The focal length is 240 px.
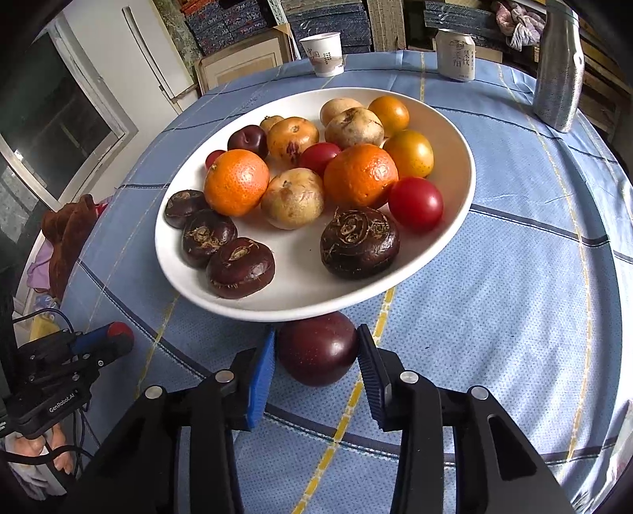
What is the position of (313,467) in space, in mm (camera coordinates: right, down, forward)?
(-3, 108, 100)

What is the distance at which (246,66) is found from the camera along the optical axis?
91.9 centimetres

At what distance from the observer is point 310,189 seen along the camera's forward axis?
0.457ft

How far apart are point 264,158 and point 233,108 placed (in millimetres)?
281

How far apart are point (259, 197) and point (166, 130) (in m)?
0.474

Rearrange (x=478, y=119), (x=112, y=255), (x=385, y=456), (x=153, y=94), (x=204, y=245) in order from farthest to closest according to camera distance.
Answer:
(x=153, y=94) > (x=112, y=255) > (x=478, y=119) > (x=204, y=245) > (x=385, y=456)

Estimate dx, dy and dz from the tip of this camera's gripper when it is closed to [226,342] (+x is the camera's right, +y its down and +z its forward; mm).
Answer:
(-62, 12, 19)

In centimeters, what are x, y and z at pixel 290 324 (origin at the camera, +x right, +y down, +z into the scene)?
(-1.3, 2.6, 11.3)

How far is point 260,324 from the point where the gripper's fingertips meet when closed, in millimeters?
43

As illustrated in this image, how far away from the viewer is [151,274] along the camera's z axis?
201 millimetres

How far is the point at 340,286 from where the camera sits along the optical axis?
126 mm

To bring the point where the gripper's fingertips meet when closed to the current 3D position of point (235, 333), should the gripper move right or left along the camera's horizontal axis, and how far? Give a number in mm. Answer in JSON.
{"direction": "left", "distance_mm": 55}

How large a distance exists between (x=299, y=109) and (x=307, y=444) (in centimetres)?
30.2

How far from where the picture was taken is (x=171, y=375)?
147 mm

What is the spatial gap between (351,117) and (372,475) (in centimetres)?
23.4

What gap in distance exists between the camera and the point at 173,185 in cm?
19.4

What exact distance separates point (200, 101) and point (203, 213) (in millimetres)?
533

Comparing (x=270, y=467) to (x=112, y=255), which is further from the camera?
(x=112, y=255)

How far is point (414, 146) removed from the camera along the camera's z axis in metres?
0.133

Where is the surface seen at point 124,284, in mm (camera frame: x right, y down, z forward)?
(-217, 17, 210)

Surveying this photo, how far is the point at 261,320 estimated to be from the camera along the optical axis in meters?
0.107

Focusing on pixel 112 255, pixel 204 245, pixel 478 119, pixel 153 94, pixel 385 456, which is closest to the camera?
pixel 385 456

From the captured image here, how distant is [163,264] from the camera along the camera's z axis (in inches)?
5.59

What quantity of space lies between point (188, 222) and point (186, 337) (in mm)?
86

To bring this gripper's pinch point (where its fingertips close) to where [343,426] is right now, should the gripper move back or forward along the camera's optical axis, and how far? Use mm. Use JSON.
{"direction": "back", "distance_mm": 20}

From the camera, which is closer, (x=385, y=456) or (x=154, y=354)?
(x=385, y=456)

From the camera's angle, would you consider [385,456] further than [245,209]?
No
